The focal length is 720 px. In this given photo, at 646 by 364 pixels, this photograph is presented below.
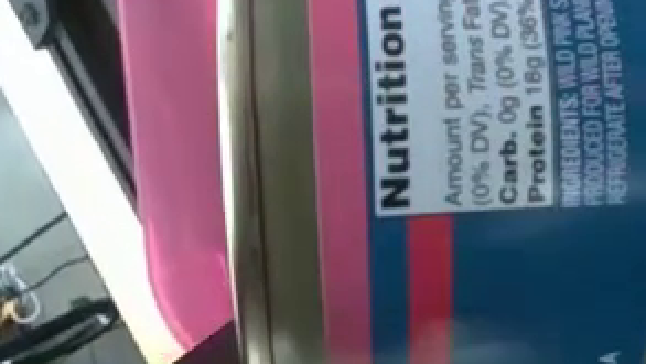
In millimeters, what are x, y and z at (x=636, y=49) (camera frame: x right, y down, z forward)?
(30, -13, 66)

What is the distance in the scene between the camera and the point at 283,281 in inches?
2.52

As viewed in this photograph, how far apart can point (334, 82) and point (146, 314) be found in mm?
295

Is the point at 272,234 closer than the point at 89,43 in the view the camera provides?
Yes

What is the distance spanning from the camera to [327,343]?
6.6 centimetres

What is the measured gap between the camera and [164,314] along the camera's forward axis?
7.09 inches

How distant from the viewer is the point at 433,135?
63 mm

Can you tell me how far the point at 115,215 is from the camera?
1.068 feet

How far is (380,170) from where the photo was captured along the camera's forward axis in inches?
2.49

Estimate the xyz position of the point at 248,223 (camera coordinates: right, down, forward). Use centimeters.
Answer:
(-0.6, 0.4, 6.3)

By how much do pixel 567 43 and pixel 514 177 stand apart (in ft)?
0.045

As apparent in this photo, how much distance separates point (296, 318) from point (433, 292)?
13mm

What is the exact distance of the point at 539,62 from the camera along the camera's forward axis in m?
0.065

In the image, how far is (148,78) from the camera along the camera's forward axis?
0.169 m

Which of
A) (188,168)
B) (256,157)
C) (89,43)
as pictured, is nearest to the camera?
(256,157)

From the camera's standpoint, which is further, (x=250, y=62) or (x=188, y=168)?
(x=188, y=168)

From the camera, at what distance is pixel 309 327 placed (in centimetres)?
6.5

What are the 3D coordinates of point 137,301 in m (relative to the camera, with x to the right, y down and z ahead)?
(-0.086, 0.056, 0.341)

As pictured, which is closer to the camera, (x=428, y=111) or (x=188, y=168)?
(x=428, y=111)

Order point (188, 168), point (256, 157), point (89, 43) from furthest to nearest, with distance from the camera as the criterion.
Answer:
1. point (89, 43)
2. point (188, 168)
3. point (256, 157)

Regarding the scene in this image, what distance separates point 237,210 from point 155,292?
0.407ft
